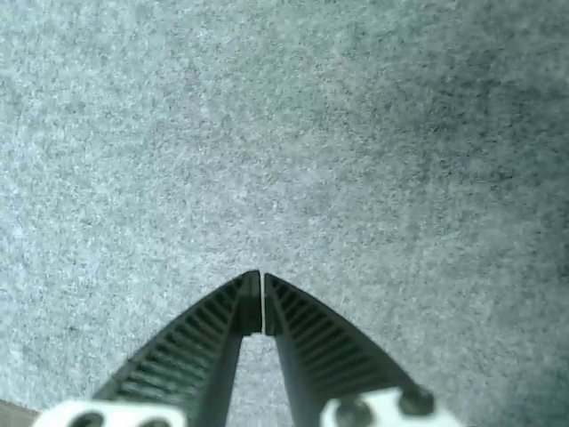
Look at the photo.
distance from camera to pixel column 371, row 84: 23.1 cm
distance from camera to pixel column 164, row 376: 8.6 cm
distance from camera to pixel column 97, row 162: 27.0 cm
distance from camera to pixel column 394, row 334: 25.1 cm
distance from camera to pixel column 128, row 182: 26.9 cm
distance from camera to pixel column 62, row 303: 29.1 cm
